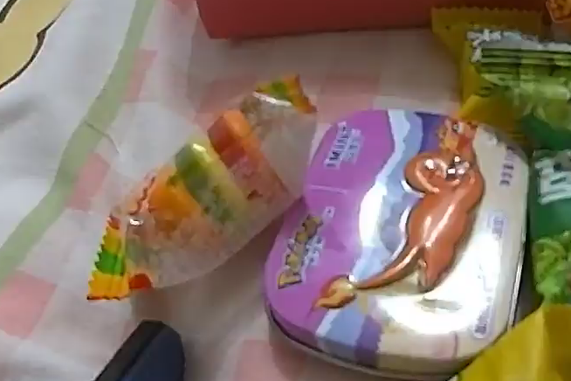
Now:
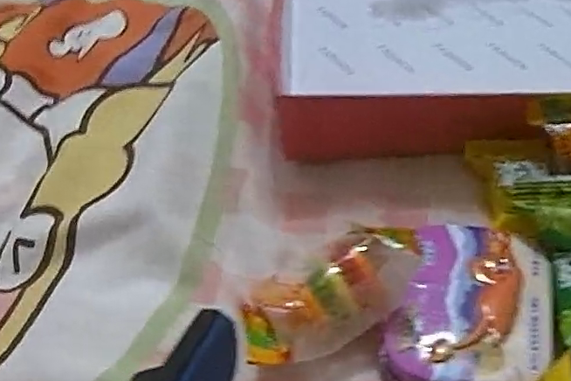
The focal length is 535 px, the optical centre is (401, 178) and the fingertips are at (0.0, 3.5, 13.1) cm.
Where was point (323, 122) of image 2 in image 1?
out of view
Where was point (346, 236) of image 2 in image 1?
[236, 104]
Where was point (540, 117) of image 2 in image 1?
out of view
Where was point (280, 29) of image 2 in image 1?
out of view
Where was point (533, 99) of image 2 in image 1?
out of view
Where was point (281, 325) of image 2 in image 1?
[136, 238]
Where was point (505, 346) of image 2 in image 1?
[440, 290]
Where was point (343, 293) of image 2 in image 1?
[220, 178]
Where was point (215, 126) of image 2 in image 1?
[132, 3]
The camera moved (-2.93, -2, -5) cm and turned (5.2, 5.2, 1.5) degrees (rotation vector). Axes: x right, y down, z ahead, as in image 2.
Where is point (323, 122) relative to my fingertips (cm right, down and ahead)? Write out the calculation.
Same point in image 1: out of view, so can't triangulate
Depth by eye ≈ 18.4 cm
Right of the camera = (x - centre x) × depth / focal length = (323 - 401) × 18.4 / 535 = -2.7 cm
Down from the camera = (y - centre y) × depth / focal length = (122 - 178) × 18.4 / 535 = -1.9 cm
From the fingertips = (right, down, depth) - fingertips = (-2.7, -1.9, 18.4) - (0.0, 3.5, 13.1) = (-2.7, -5.4, 5.3) cm
Between the fingers? no
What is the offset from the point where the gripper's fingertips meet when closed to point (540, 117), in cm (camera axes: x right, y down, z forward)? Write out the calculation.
Same point in image 1: out of view, so can't triangulate
Depth by eye ≈ 18.6 cm
Right of the camera = (x - centre x) × depth / focal length = (540 - 401) × 18.6 / 535 = 4.8 cm
Down from the camera = (y - centre y) × depth / focal length = (117 - 178) × 18.6 / 535 = -2.1 cm
From the fingertips = (right, down, depth) - fingertips = (4.8, -2.1, 18.6) - (0.0, 3.5, 13.1) = (4.8, -5.6, 5.5) cm
Between the fingers? no
